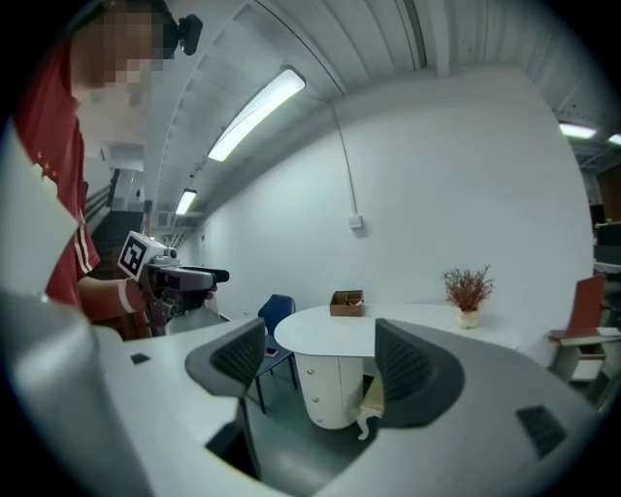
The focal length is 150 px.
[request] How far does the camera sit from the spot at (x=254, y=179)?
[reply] 173.1 cm.
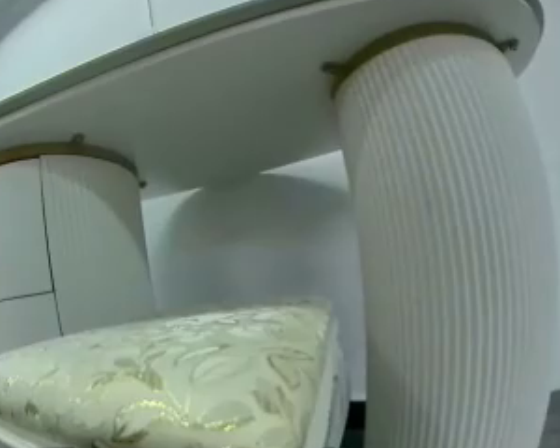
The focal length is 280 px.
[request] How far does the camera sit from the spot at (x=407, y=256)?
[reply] 34.4 cm.
